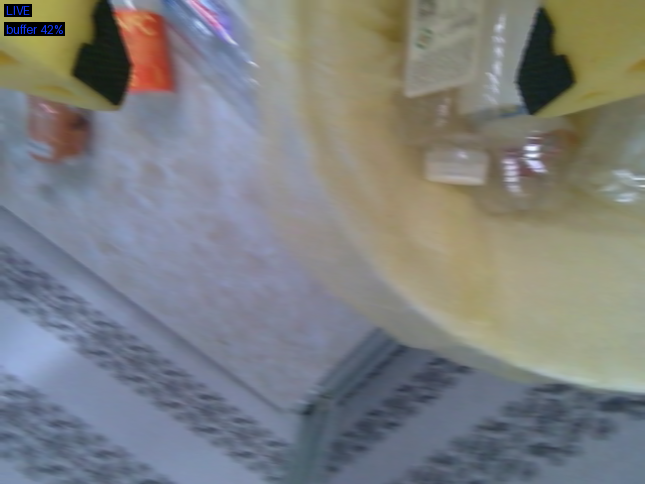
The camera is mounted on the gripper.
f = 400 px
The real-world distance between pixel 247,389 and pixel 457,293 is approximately 20.0 inches.
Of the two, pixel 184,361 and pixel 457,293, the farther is pixel 184,361.
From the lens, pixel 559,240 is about 9.8 inches away.
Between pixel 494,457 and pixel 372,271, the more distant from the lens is pixel 494,457.
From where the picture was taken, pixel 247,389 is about 24.1 inches away.
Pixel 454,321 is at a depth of 6.6 inches.
